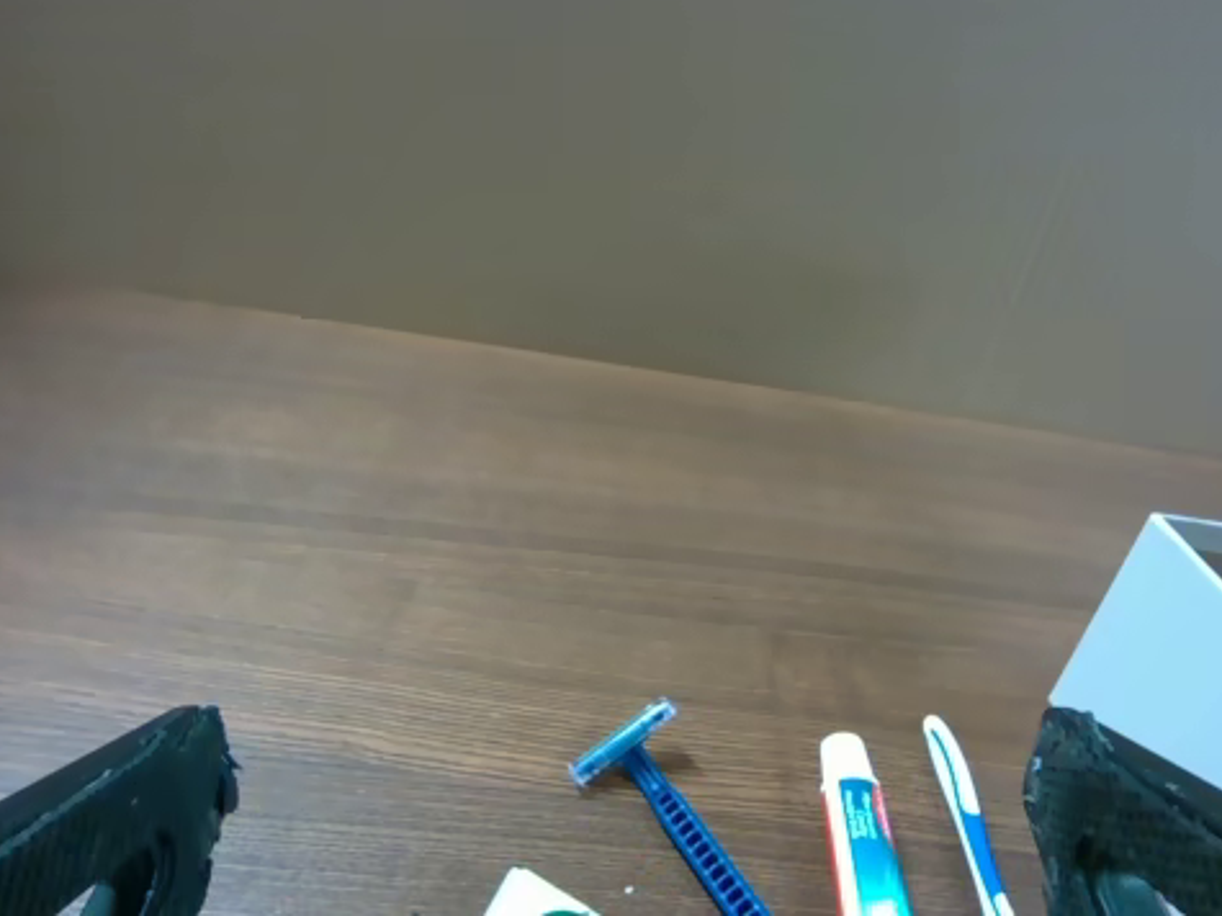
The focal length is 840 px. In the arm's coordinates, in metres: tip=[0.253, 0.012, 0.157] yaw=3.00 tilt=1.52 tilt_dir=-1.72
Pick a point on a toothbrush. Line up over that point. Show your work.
Toothbrush: at (953, 773)
Going straight down, the gripper lands: below the image
Error right in the image ≈ 0.149 m
Error up in the image ≈ 0.147 m
Image right, in the arm's axes = (cos(yaw), sin(yaw)) = (cos(3.00), sin(3.00)) = (-0.990, 0.141)
Image up, in the arm's axes = (-sin(yaw), cos(yaw)) = (-0.141, -0.990)
Move = error right × image right + error up × image up = 0.149 × (-0.990, 0.141) + 0.147 × (-0.141, -0.990) = (-0.168, -0.125) m
Goal = tip + move = (0.253, 0.012) + (-0.168, -0.125) = (0.085, -0.113) m
Length of the move = √((-0.168)² + (-0.125)²) = 0.209 m
Already lined up (within 0.02 m)? 0.209 ≥ 0.02, so no
